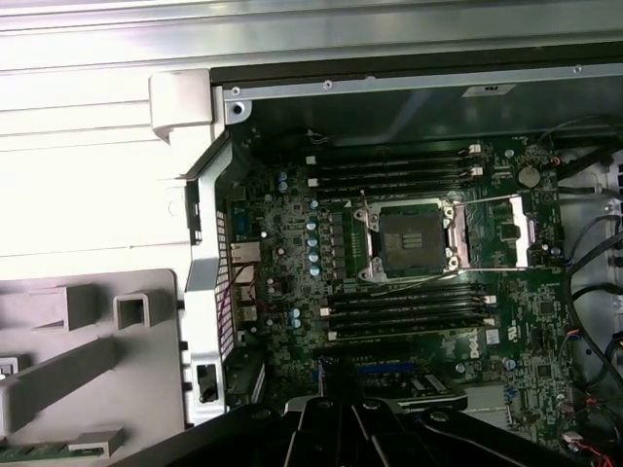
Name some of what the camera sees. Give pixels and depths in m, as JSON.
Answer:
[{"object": "socket", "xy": [409, 240], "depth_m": 0.351}]

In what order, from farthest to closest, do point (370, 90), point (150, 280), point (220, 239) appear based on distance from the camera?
point (150, 280) → point (220, 239) → point (370, 90)

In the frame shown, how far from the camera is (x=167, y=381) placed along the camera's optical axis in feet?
1.183

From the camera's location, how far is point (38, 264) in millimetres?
368

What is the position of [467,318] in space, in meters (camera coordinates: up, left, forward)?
(-0.069, -0.141, 0.342)

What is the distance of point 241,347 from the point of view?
323mm

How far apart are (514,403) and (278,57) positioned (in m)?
0.392

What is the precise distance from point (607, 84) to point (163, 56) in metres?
0.362

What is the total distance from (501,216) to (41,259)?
1.439 ft

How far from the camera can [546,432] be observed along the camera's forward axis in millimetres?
350

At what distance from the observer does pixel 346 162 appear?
1.154 feet

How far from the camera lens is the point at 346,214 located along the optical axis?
352mm

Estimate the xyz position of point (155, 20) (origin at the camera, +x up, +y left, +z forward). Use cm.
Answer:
(21.5, 15.0, 37.2)

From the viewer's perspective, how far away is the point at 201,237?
22.3 cm

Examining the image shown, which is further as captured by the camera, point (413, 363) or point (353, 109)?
point (413, 363)

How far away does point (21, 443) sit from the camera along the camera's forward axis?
1.170ft

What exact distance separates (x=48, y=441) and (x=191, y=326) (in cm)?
28.0

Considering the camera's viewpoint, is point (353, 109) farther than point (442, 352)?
No
